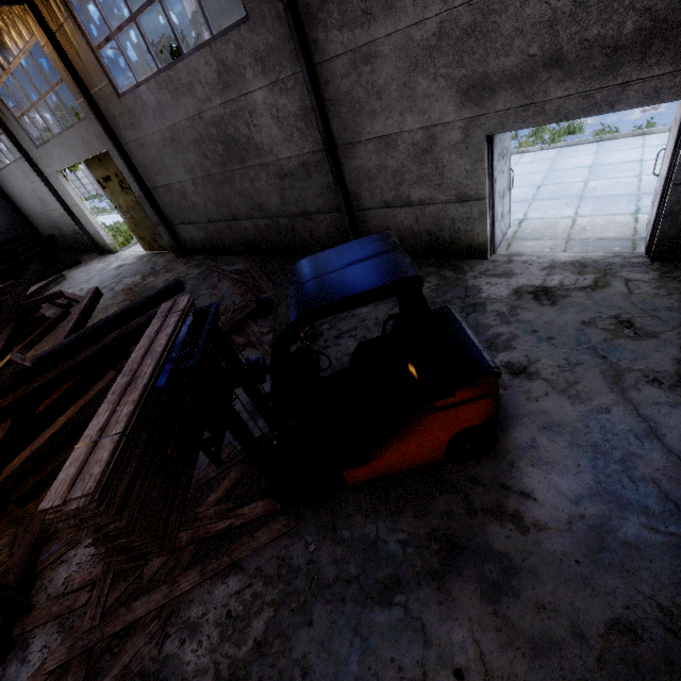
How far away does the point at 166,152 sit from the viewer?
9844 millimetres

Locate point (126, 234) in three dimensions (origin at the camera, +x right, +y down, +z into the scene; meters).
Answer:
(-12.65, -6.25, 20.09)

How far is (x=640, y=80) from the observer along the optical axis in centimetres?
419

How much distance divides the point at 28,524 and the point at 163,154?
9.63 m

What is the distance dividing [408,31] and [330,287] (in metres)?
4.95

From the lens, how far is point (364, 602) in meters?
3.04

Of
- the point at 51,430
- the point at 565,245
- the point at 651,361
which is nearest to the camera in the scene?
the point at 651,361

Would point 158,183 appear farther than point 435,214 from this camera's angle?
Yes

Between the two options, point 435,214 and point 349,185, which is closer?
point 435,214

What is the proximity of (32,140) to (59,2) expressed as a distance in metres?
8.00

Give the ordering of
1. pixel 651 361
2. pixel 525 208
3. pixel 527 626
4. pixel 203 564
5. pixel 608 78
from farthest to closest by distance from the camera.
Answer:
pixel 525 208, pixel 608 78, pixel 651 361, pixel 203 564, pixel 527 626

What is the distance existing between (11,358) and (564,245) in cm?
911

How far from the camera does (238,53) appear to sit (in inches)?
265

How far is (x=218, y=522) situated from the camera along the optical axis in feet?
12.9

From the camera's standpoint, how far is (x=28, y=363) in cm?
467

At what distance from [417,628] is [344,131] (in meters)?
7.49

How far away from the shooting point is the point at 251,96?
719 centimetres

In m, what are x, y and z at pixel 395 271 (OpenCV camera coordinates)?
(0.42, -0.52, 2.58)

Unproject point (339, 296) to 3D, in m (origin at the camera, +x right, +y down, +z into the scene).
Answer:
(0.00, -0.33, 2.55)

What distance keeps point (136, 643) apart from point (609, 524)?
4479 millimetres

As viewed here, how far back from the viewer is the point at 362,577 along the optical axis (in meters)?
3.20

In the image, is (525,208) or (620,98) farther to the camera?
(525,208)

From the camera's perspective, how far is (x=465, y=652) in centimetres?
262
